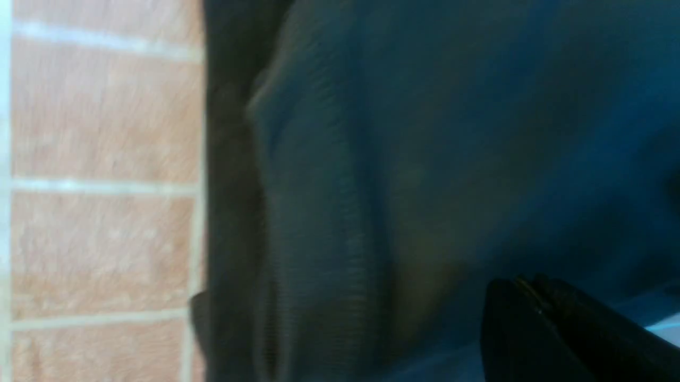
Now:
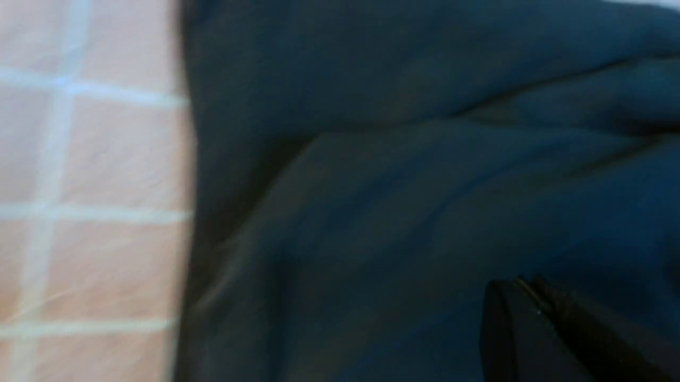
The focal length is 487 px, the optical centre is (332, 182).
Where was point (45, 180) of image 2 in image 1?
out of view
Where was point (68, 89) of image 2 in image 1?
out of view
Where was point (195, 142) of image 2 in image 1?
out of view
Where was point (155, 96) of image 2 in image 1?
out of view
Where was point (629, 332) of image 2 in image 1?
on the gripper
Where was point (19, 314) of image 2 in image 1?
out of view
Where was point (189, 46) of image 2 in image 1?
out of view
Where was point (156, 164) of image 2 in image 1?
out of view
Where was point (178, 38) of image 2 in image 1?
out of view
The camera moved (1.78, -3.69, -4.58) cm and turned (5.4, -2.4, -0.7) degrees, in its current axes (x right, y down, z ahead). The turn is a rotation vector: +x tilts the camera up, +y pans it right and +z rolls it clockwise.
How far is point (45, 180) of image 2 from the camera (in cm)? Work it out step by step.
Match in image 1: out of view, so can't triangulate
Depth ≈ 16.4 cm
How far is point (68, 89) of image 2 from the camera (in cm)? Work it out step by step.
Match in image 1: out of view, so can't triangulate
Depth ≈ 16.2 cm
